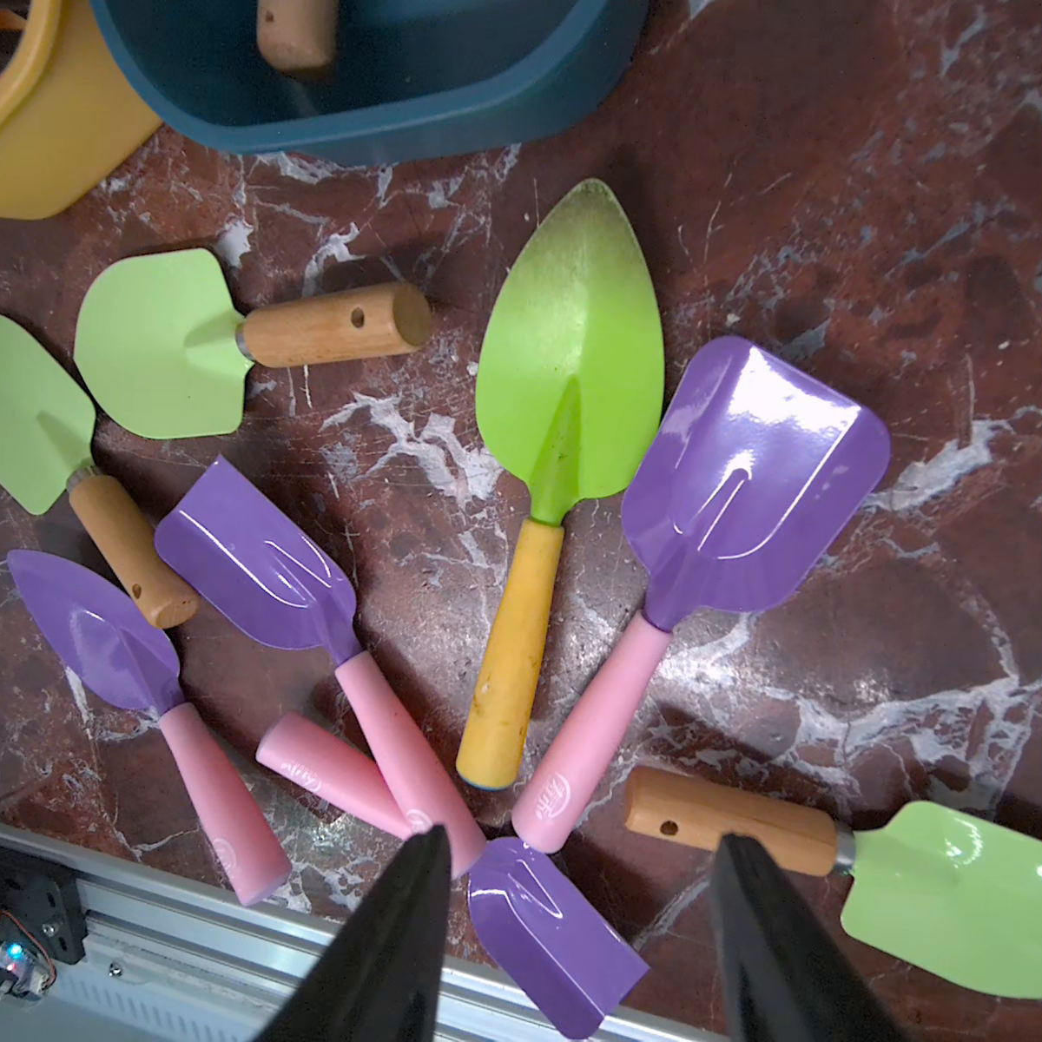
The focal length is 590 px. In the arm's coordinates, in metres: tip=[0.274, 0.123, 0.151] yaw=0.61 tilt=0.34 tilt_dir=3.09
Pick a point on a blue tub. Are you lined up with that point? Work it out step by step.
Blue tub: at (541, 52)
Where the gripper would land: (680, 574)
Offset right in the picture ≈ -0.034 m
Offset up in the picture ≈ 0.141 m
Picture right, in the arm's axes = (cos(yaw), sin(yaw)) = (cos(0.61), sin(0.61)) = (0.820, 0.573)
Picture up, in the arm's axes = (-sin(yaw), cos(yaw)) = (-0.573, 0.820)
Move = offset right × picture right + offset up × picture up = -0.034 × (0.820, 0.573) + 0.141 × (-0.573, 0.820) = (-0.109, 0.096) m
Target = tip + move = (0.274, 0.123) + (-0.109, 0.096) = (0.165, 0.219) m
Length of the move = √((-0.109)² + 0.096²) = 0.145 m
Lined up (within 0.02 m)? 0.145 ≥ 0.02, so no
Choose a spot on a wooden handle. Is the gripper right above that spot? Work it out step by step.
Wooden handle: at (362, 323)
Where the gripper would land: (680, 574)
Offset right in the picture ≈ -0.115 m
Offset up in the picture ≈ 0.085 m
Picture right, in the arm's axes = (cos(yaw), sin(yaw)) = (cos(0.61), sin(0.61)) = (0.820, 0.573)
Picture up, in the arm's axes = (-sin(yaw), cos(yaw)) = (-0.573, 0.820)
Move = offset right × picture right + offset up × picture up = -0.115 × (0.820, 0.573) + 0.085 × (-0.573, 0.820) = (-0.143, 0.004) m
Target = tip + move = (0.274, 0.123) + (-0.143, 0.004) = (0.131, 0.127) m
Length of the move = √((-0.143)² + 0.004²) = 0.143 m
Lined up (within 0.02 m)? 0.143 ≥ 0.02, so no
